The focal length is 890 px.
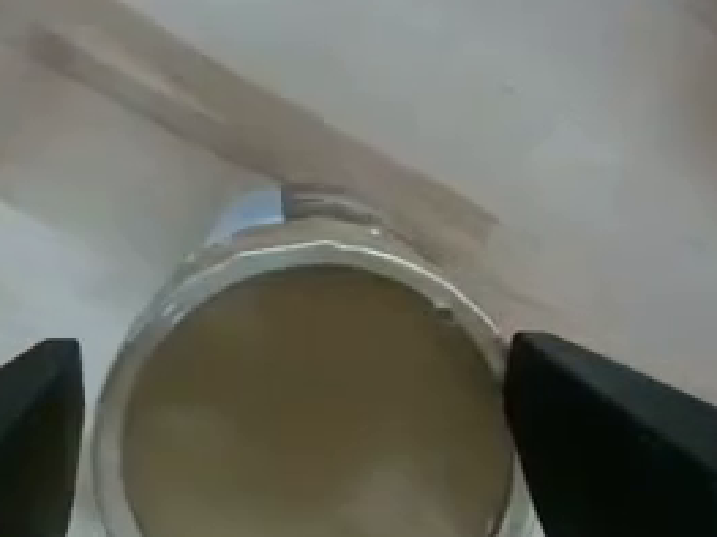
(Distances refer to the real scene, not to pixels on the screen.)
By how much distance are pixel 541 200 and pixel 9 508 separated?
17.1cm

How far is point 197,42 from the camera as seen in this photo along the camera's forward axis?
0.212 metres

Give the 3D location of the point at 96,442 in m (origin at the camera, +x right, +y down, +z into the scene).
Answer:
(-0.034, 0.023, 0.113)

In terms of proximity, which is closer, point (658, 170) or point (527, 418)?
point (527, 418)

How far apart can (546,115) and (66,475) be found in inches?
6.30

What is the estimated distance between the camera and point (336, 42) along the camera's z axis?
21.5 cm

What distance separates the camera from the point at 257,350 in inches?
4.47

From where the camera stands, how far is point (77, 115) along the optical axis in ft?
0.699

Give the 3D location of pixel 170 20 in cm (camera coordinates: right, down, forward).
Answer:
(-4.6, -6.1, 21.1)

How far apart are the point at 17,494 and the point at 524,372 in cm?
6.3

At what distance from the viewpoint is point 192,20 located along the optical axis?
0.693 feet

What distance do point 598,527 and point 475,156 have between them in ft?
0.440

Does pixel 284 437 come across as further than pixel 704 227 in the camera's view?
No

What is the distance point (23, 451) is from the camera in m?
0.079

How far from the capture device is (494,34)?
21.7cm

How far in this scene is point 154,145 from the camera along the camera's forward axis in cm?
21.6

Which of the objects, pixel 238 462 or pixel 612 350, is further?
pixel 612 350

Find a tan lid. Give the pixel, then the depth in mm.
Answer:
(312, 448), 117 mm
